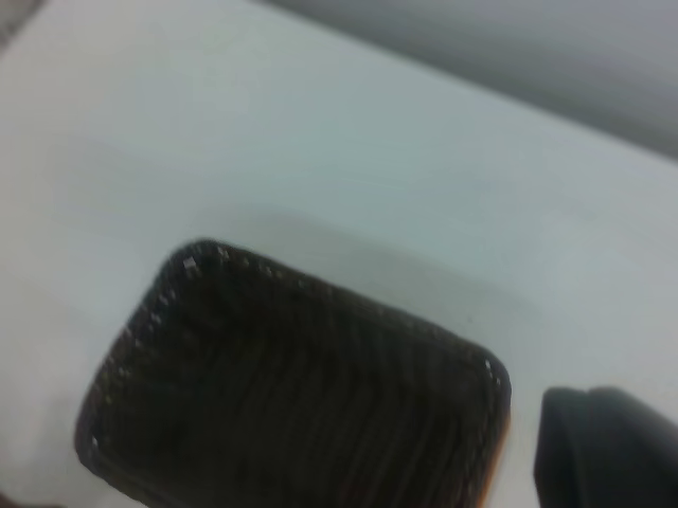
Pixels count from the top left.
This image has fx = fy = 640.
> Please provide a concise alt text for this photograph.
A dark, rectangular container with rounded corners rests on a pale surface.
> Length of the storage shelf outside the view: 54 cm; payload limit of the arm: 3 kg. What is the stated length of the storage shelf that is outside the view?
The stated length of the storage shelf is 54 cm.
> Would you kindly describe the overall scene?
The photograph shows a pale, largely bare surface with a dark, open container in the lower part of the view. A dark shape, which may be part of the gripper, appears at the lower right, and a grey band crosses the upper right. The image is somewhat blurred.
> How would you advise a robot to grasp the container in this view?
It would be advisable to grip the container by one edge of its rim and to keep it level while lifting.
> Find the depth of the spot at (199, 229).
Approximately 66.0 centimeters
